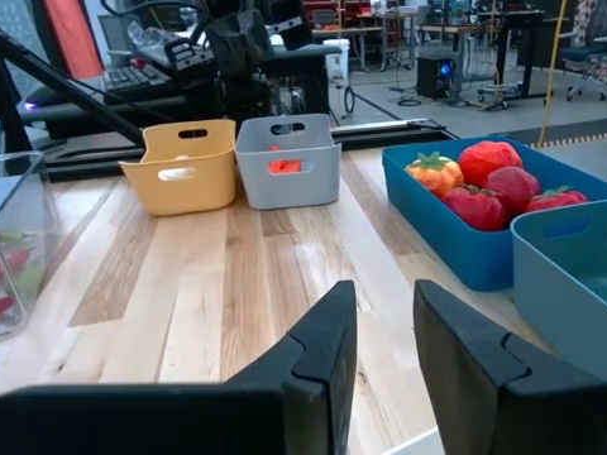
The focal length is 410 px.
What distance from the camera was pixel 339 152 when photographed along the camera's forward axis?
0.522 metres

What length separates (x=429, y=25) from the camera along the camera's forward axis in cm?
525.9

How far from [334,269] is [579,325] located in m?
0.227

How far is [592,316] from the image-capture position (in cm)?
23.2

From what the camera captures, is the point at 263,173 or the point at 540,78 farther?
the point at 540,78

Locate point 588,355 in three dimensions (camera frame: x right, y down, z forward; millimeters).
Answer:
(185, 83, 245)

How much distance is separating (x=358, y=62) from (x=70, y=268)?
6157 mm

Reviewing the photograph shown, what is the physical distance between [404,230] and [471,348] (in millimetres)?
419

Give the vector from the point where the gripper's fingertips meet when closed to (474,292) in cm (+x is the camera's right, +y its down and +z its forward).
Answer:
(13.5, 4.0, 25.5)

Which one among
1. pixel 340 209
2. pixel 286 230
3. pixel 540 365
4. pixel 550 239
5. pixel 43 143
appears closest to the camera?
pixel 540 365

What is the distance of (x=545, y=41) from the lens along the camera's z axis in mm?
4866

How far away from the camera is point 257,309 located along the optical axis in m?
0.374

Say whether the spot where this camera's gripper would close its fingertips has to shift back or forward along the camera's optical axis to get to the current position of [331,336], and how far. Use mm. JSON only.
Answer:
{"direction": "back", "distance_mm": 35}

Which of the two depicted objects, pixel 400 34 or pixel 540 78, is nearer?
pixel 540 78

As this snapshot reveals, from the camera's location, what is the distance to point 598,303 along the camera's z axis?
0.223 metres

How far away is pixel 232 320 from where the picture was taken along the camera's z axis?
363 millimetres

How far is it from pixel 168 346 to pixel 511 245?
0.294 metres

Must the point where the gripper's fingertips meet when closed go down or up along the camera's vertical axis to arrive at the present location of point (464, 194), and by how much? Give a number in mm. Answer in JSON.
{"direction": "up", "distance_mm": 54}

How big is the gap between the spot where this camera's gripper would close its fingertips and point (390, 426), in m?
0.184

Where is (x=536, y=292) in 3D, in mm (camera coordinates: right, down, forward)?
(173, 48, 285)

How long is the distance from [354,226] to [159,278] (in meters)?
0.223

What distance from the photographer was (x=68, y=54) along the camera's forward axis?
4.227 metres

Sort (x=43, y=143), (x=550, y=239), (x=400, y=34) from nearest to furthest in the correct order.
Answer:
(x=550, y=239)
(x=43, y=143)
(x=400, y=34)

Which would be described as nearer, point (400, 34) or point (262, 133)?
point (262, 133)

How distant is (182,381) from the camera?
30.7 centimetres

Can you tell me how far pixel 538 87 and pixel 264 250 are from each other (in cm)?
585.0

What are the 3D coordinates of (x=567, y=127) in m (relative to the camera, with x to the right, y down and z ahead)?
(2.691, -1.030, 3.915)
